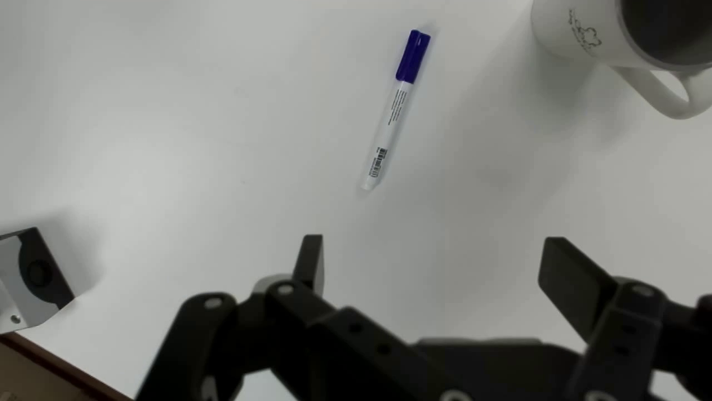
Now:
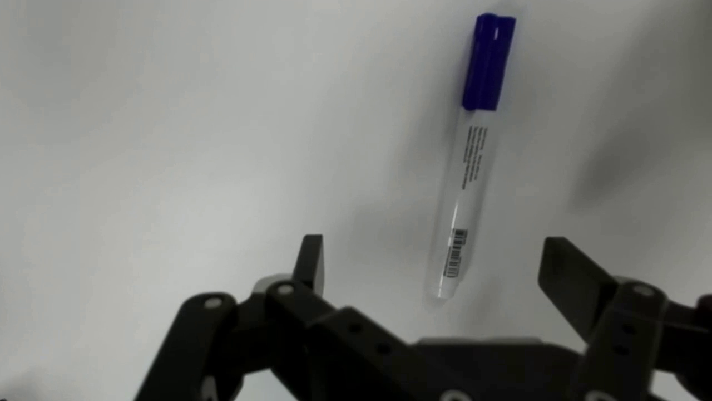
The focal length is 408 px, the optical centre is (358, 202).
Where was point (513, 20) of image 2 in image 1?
[429, 37]
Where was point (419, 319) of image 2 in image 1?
[349, 207]
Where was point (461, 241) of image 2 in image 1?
[382, 156]
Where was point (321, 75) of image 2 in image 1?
[319, 43]
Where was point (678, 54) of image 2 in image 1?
[508, 75]
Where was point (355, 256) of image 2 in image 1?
[317, 159]
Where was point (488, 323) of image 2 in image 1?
[389, 215]
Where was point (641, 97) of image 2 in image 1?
[488, 94]
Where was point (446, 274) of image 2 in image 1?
[370, 175]
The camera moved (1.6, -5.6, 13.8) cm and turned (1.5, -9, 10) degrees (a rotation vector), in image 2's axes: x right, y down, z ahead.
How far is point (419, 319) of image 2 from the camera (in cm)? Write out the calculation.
In image 1: (349, 207)
Lens distortion: small
Without the rotation = (349, 207) rotated by (-1.5, 9, -10) degrees = (415, 214)
Disparity in y = 214 - 319 = -105 px
Pixels from centre = 214 - 202 = 12 px
Depth = (focal length × move down - pixels from centre × move ahead) / disparity = (408 × (-5.6) - 12 × 13.8) / (-105) = (-2284.8 - 165.6) / (-105) = -2450.4 / (-105) = 23.3 cm
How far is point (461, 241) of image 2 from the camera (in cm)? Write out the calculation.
In image 1: (382, 156)
Lens distortion: small
Without the rotation = (382, 156) rotated by (-1.5, 9, -10) degrees = (439, 157)
Disparity in y = 157 - 241 = -84 px
Pixels from centre = 157 - 202 = -45 px
Depth = (focal length × move down - pixels from centre × move ahead) / disparity = (408 × (-5.6) - (-45) × 13.8) / (-84) = (-2284.8 - (-621)) / (-84) = -1663.8 / (-84) = 19.8 cm
